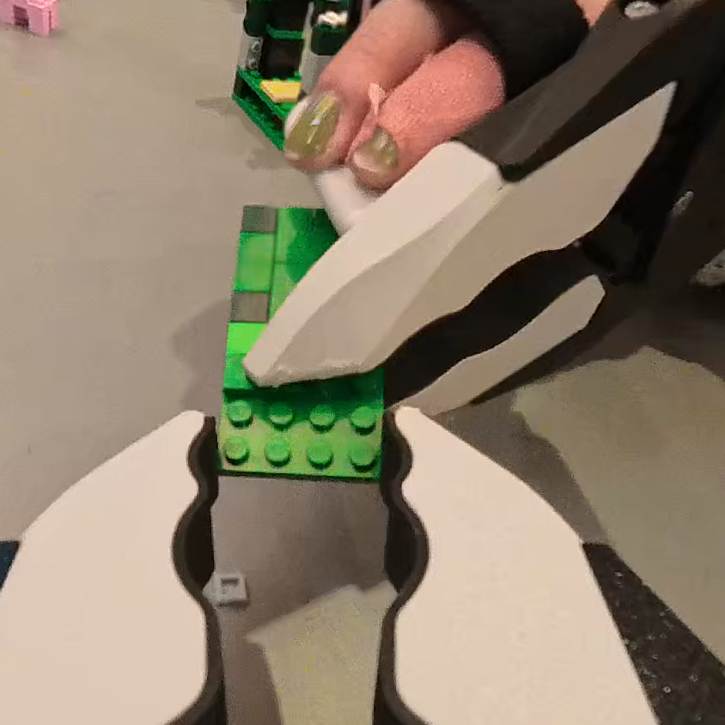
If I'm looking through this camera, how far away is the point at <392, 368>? Approximately 149mm.
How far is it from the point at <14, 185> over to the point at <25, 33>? Approximately 139mm.
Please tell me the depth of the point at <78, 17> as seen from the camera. Approximately 395mm.
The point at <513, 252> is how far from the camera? Approximately 142mm.
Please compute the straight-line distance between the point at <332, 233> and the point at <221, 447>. Approximately 58mm.
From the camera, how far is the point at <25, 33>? Approximately 365mm.
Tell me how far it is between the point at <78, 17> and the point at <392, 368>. Approximately 349mm.
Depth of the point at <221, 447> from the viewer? Approximately 130mm.
